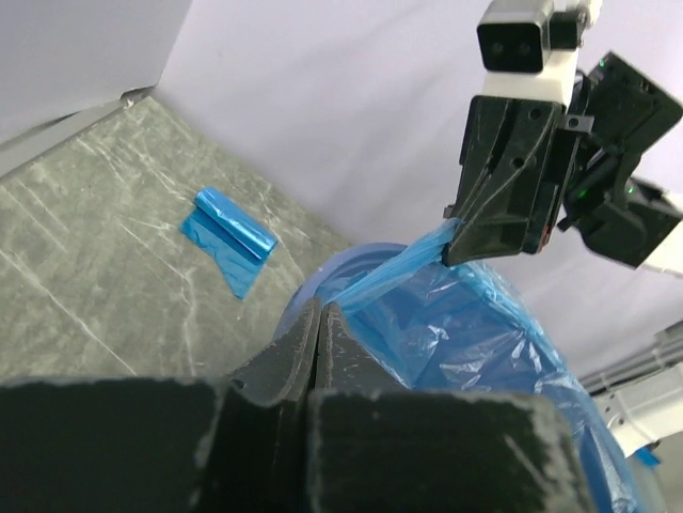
Operator: please estimate depth for the small folded packet
In millimeters, please. Number only.
Robot: 550
Operator: Ignore everything else; how wide is the small folded packet? In millimeters, please. Number only.
Robot: 75
Operator: What is the real-world size of the small folded packet at its longest? In millimeters, please. Number only.
Robot: 116
